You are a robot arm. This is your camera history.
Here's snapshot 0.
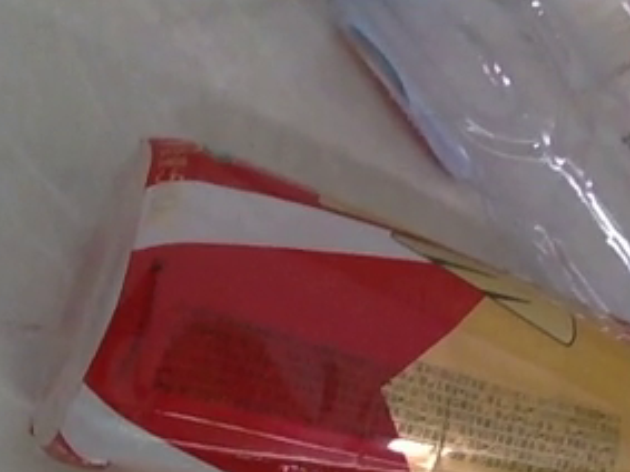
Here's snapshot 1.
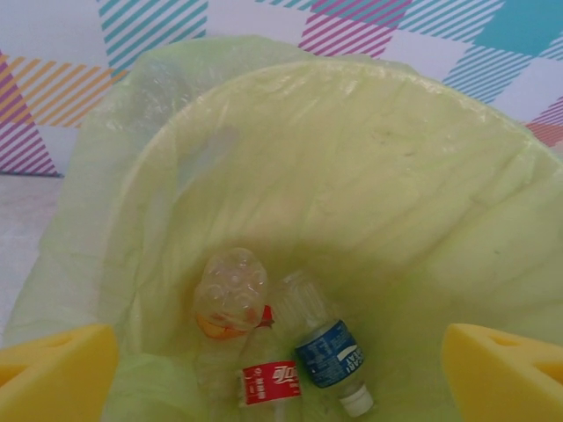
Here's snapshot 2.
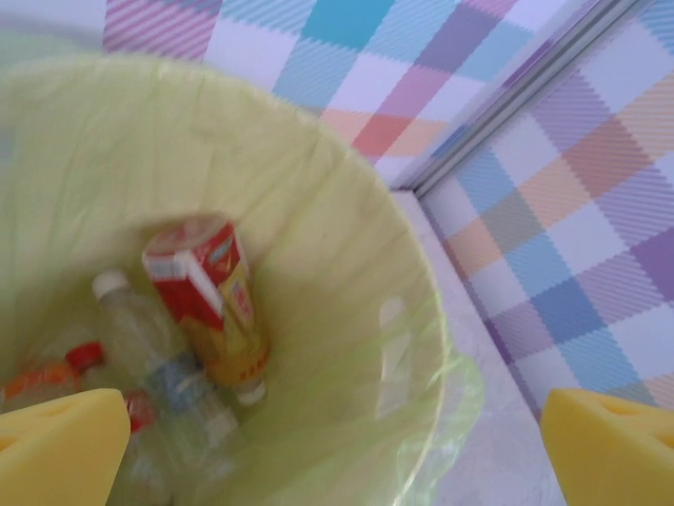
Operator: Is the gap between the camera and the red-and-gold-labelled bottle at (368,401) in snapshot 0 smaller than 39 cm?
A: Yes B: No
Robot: A
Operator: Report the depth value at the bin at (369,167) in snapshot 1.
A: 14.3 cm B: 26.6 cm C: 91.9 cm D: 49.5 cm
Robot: B
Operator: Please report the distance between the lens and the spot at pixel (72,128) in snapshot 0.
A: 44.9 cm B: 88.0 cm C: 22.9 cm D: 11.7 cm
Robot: C
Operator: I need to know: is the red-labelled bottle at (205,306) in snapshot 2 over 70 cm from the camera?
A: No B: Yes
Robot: A
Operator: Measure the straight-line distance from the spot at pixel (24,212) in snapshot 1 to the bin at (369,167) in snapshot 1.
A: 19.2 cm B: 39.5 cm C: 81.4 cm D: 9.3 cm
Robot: B
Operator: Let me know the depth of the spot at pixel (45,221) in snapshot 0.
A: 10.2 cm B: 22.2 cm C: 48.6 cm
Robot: B
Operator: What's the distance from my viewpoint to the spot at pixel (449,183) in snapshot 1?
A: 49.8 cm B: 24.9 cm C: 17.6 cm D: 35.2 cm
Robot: B
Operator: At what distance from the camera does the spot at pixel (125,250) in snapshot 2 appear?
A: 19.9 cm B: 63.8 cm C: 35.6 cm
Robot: C
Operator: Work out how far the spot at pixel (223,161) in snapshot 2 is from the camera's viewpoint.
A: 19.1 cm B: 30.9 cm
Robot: B
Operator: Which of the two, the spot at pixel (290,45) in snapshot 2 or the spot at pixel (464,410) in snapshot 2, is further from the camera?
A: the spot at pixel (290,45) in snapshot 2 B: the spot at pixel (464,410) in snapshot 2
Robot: A
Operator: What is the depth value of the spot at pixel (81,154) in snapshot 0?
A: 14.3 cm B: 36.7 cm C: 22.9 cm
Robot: C
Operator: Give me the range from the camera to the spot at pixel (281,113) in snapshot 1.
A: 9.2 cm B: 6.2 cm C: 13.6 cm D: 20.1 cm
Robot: D
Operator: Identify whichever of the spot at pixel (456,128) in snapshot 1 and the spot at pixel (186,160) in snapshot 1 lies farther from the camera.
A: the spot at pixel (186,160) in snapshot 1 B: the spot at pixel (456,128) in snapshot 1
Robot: B
